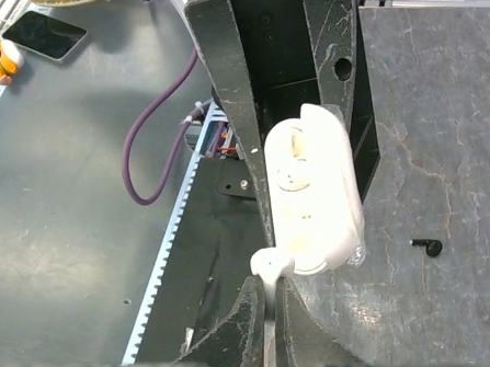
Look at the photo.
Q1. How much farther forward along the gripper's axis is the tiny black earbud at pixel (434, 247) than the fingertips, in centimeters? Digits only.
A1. 19.1

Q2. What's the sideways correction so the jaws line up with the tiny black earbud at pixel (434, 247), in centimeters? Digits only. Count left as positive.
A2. -16.5

